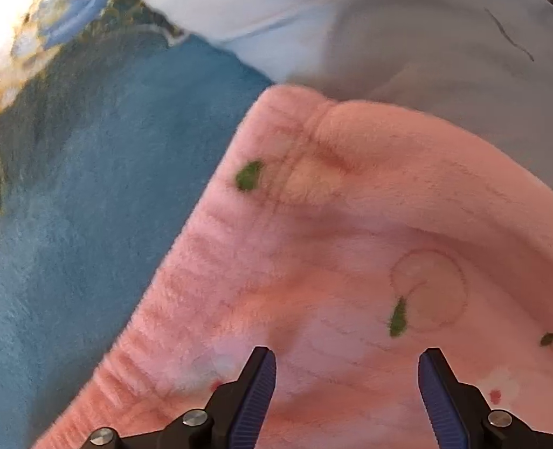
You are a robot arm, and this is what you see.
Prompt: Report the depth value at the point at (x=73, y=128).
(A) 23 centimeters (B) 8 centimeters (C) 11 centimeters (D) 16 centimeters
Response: D

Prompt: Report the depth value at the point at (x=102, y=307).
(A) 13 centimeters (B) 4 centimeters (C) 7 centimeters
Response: A

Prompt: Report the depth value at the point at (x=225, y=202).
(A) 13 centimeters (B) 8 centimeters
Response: A

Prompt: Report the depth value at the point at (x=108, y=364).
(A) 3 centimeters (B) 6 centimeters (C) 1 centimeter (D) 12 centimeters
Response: D

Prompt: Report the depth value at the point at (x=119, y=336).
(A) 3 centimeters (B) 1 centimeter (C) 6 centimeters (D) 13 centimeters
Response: D

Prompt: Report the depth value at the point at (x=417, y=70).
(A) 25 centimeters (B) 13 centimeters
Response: B

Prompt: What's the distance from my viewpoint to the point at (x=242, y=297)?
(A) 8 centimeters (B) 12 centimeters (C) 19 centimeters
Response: B

